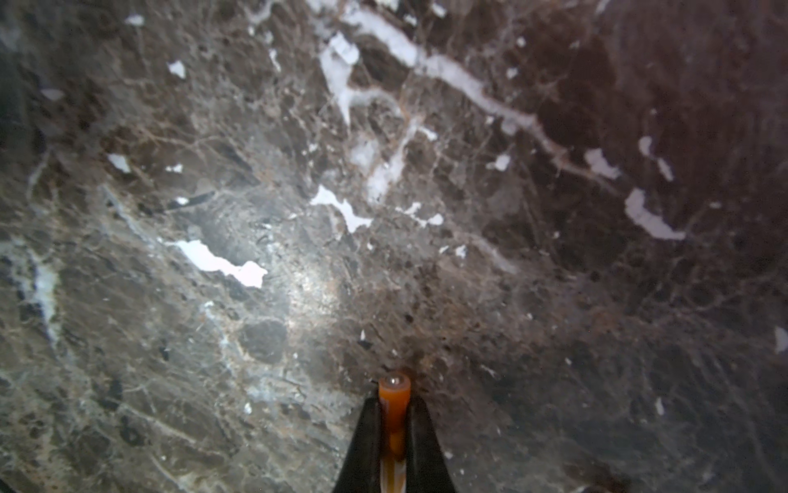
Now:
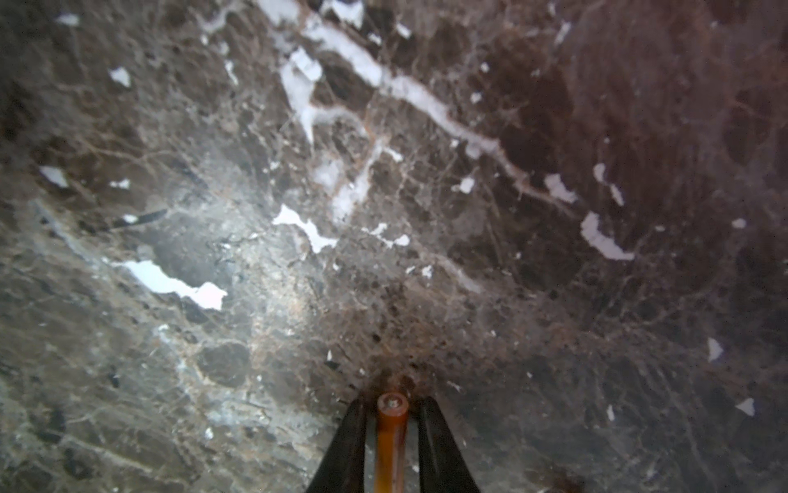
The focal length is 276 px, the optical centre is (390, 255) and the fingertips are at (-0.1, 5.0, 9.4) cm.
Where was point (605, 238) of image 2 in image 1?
[653, 215]
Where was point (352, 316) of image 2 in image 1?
[385, 295]
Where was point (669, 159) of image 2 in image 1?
[725, 129]
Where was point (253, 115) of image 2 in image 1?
[293, 100]
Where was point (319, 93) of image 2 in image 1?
[356, 76]
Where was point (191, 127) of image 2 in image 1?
[238, 114]
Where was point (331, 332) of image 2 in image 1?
[364, 312]
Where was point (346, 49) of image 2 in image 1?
[382, 32]
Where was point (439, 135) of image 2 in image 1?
[474, 113]
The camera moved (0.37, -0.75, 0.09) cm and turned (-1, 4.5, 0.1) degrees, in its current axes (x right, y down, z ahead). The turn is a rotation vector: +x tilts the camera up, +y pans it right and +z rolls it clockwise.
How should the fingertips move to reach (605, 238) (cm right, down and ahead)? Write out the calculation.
Same point in image 1: (653, 215)
Lens distortion: small
Corrected for the turn = (653, 215) rotated by (1, -4.5, -0.1) degrees = (615, 213)
Disparity in y = 213 - 238 = -25 px
Pixels from centre = 213 - 255 = -42 px
Depth = (focal length * move down - pixels from centre * move ahead) / disparity = (276 * (-0.75) - (-42) * 0.09) / (-25) = (-207 - (-3.78)) / (-25) = -203.22 / (-25) = 8.1 cm
Right of the camera = (x - centre x) * depth / focal length = (605 - 390) * 8.1 / 276 = 6.3 cm
Down from the camera = (y - centre y) * depth / focal length = (238 - 255) * 8.1 / 276 = -0.5 cm
Offset = (right, down, depth) - fingertips = (6.3, -0.5, 8.1) - (-0.1, 5.0, 9.4) = (6.4, -5.5, -1.3) cm
Between the fingers? no
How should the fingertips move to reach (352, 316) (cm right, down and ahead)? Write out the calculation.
Same point in image 1: (385, 295)
Lens distortion: small, but non-square pixels can throw off triangulation
Depth by eye: about 9.0 cm
Right of the camera = (x - centre x) * depth / focal length = (352 - 390) * 9.0 / 276 = -1.2 cm
Down from the camera = (y - centre y) * depth / focal length = (316 - 255) * 9.0 / 276 = 2.0 cm
Offset = (right, down, depth) - fingertips = (-1.2, 2.0, 9.0) - (-0.1, 5.0, 9.4) = (-1.1, -3.0, -0.4) cm
Between the fingers? no
